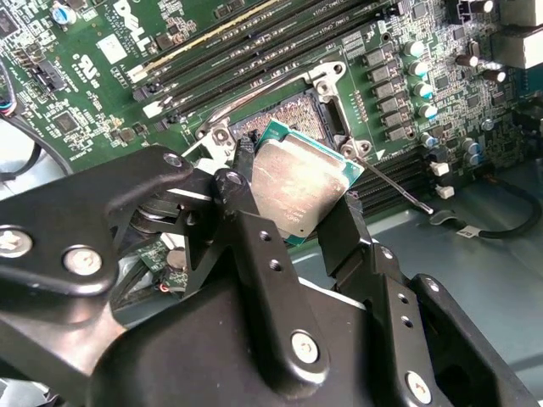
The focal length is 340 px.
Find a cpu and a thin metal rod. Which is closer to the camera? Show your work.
Cpu: at (299, 187), depth ~ 14.4 cm
Thin metal rod: at (394, 186), depth ~ 23.9 cm
Comparison: 14.4 < 23.9
Closer: cpu
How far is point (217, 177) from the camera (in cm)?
11.6
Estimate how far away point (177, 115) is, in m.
0.204
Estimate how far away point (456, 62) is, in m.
0.204
